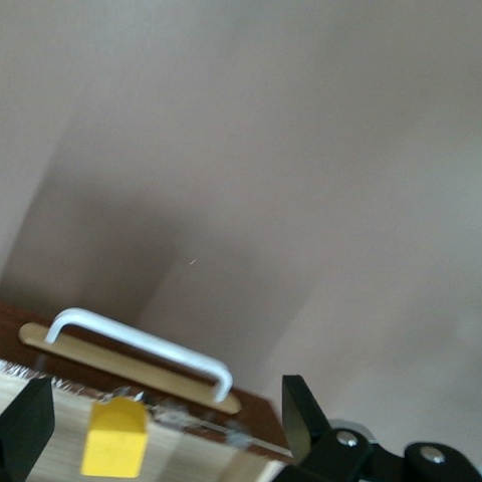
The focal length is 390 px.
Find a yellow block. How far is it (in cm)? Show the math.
Location: (116, 445)
Opposite edges: (86, 433), (145, 444)
Span in the image = sqrt((145 - 86)^2 + (444 - 433)^2) = 60 px
True span: about 5.1 cm
Distance from the camera = focal length * true span / span in the image = 390 * 5.1 / 60 = 33.1 cm
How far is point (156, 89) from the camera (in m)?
0.395
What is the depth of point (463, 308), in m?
0.537
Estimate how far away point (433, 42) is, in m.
0.413
